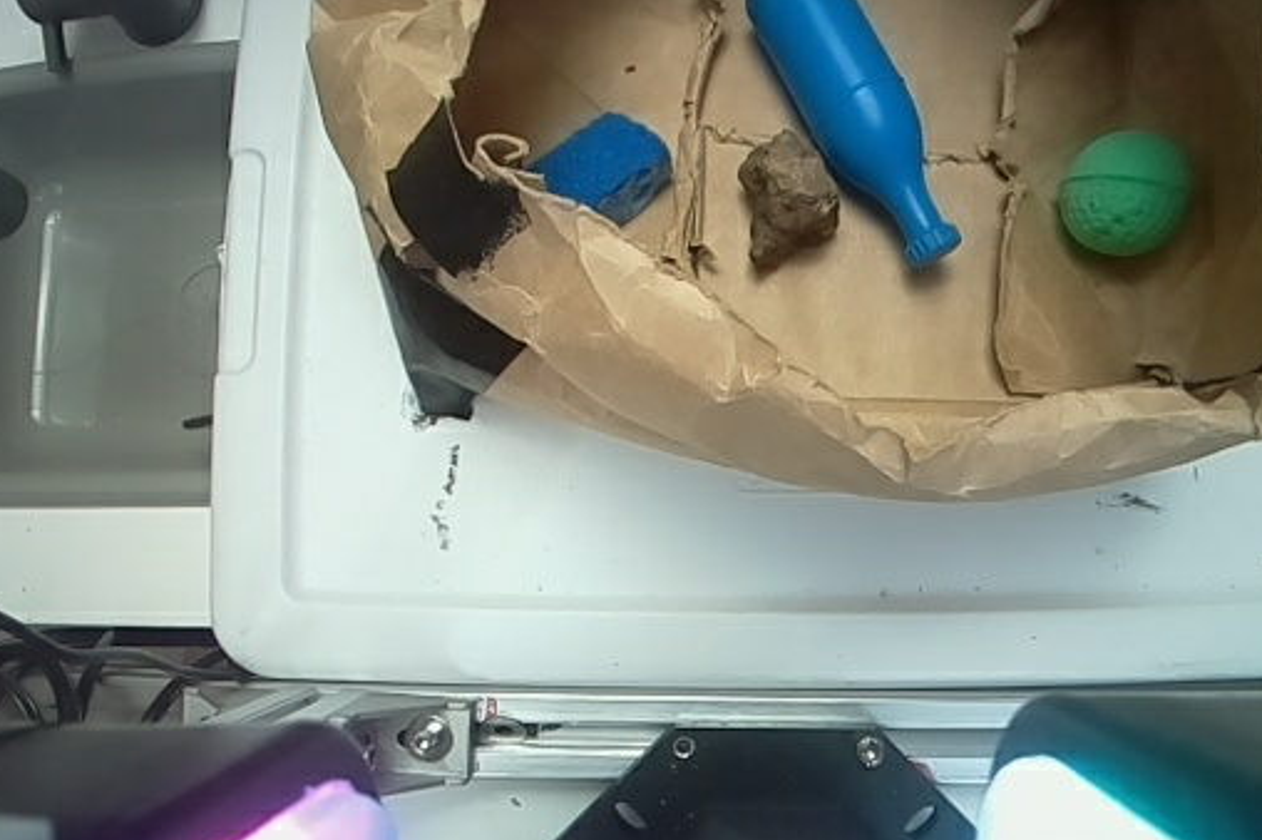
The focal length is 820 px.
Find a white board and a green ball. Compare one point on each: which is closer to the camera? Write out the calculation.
White board: pixel (773, 547), depth ≈ 27.6 cm
Green ball: pixel (1126, 192), depth ≈ 24.5 cm
Depths: 24.5 < 27.6
Closer to the camera: green ball
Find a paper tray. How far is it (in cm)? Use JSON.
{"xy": [724, 386], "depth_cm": 16.0}
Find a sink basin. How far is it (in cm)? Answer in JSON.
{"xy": [53, 349], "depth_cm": 36.0}
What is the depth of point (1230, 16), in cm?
20.4
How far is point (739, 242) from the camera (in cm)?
27.8
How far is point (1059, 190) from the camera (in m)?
0.27
